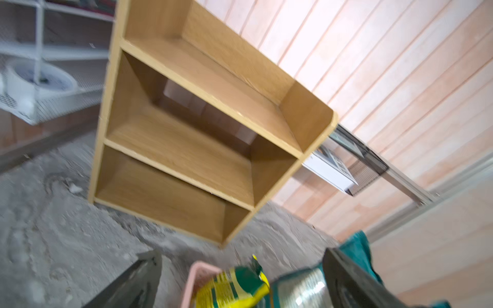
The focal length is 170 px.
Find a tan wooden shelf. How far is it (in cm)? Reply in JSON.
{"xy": [191, 148], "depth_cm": 38.9}
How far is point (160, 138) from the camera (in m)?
0.36
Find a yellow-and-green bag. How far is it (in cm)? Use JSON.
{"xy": [231, 289], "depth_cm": 27.6}
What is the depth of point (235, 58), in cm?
43.0
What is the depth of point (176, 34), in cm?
38.1
